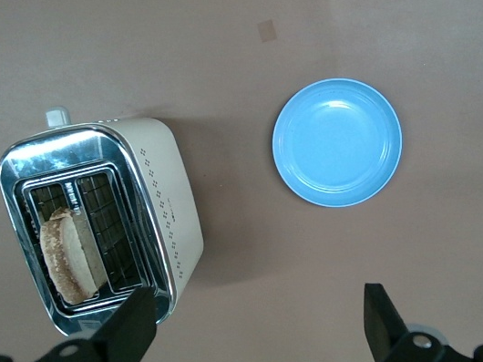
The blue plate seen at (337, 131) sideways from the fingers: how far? Right 3.6 inches.
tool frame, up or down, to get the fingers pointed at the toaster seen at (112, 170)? Up.
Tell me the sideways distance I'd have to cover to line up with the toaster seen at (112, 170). Left 6.9 inches.
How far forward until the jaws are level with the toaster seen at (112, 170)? Approximately 8.7 inches.
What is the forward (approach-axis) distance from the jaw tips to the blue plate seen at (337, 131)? Approximately 15.6 inches.
